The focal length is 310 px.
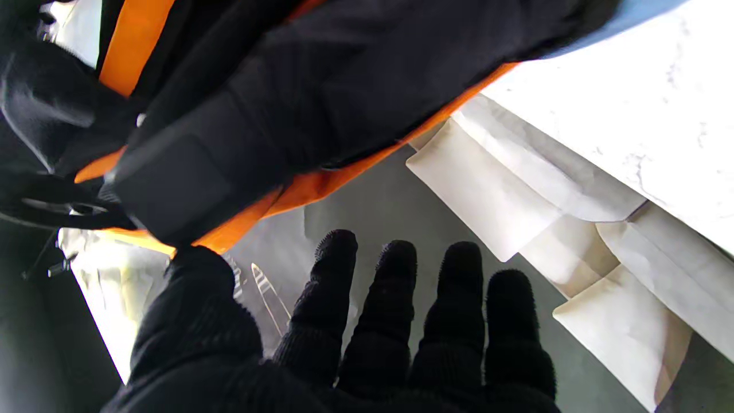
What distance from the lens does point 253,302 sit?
775 millimetres

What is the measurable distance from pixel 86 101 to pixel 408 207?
59.8cm

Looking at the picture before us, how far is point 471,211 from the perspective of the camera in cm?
66.4

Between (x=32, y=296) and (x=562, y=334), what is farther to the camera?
(x=32, y=296)

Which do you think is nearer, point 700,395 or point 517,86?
point 517,86

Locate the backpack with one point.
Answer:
(287, 103)

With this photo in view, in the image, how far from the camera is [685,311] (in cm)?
49.7

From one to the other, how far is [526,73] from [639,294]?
446 mm

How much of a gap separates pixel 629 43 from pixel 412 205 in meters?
0.493

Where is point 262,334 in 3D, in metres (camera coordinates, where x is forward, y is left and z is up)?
(0.745, 0.233, -0.273)

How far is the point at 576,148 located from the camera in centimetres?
40.0

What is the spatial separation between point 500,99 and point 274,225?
1.843 feet

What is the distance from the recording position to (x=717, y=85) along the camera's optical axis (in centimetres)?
20.0

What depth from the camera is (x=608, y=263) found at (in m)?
0.554

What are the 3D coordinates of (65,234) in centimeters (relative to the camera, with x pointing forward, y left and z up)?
(112.3, 107.1, -5.3)

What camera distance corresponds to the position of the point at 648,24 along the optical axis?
0.204 meters

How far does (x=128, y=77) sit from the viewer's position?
0.576ft

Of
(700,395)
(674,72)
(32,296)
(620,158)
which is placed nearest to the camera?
(674,72)
